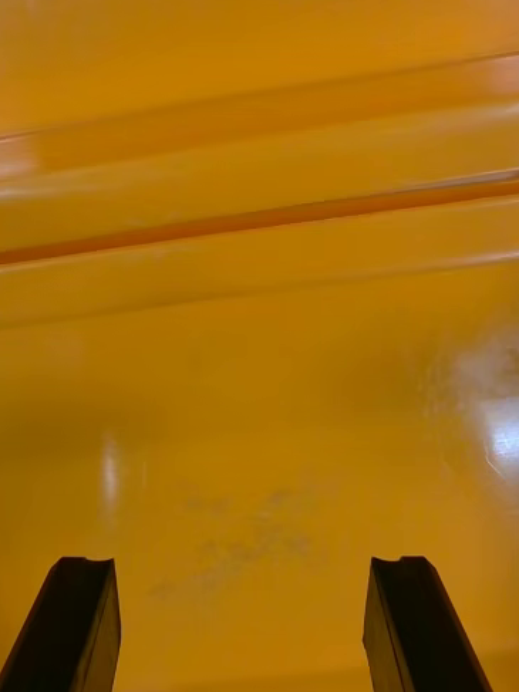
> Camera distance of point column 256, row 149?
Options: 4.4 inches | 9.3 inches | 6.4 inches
4.4 inches
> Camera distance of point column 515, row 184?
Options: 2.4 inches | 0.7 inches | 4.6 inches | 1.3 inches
4.6 inches
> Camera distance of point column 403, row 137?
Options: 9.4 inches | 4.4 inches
4.4 inches
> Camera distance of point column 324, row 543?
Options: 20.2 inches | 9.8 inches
9.8 inches
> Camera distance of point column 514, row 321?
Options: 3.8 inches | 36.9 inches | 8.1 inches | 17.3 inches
8.1 inches
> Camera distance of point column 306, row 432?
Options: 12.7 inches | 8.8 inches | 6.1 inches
8.8 inches
